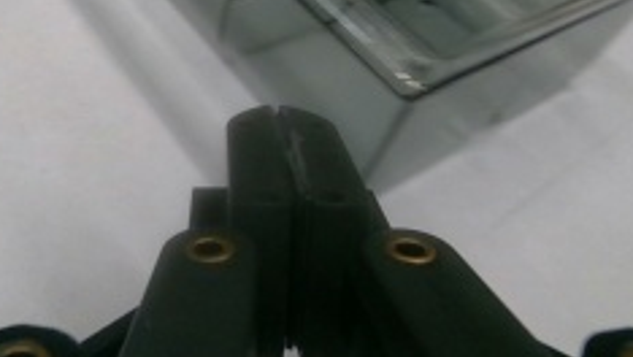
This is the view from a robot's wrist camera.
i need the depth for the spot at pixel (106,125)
154 mm
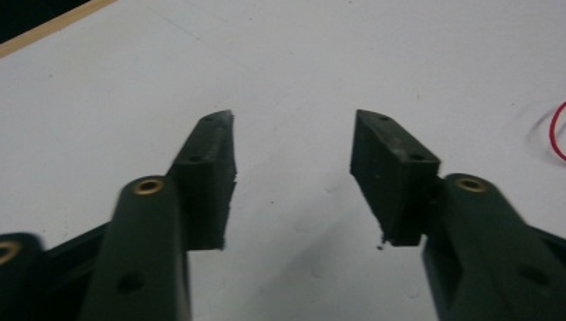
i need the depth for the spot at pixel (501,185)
137 mm
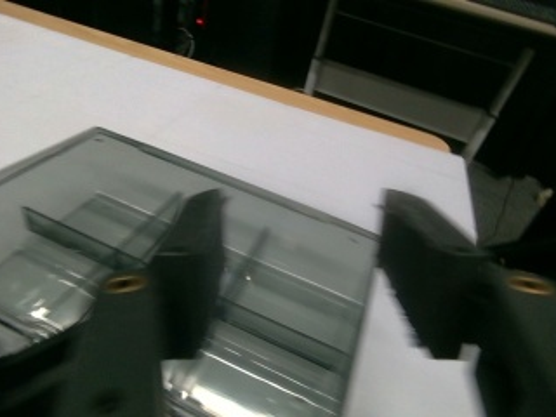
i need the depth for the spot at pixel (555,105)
1567 mm
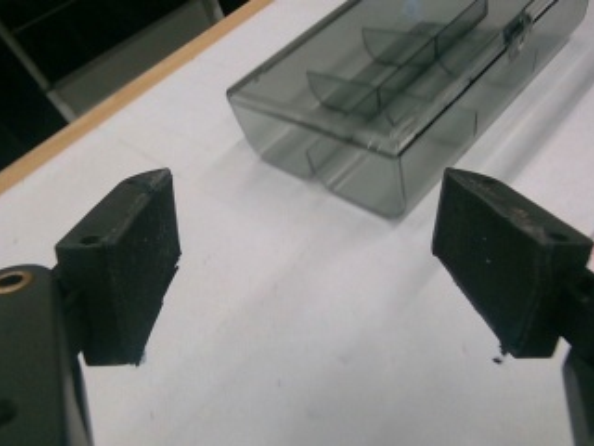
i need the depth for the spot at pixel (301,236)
211 mm
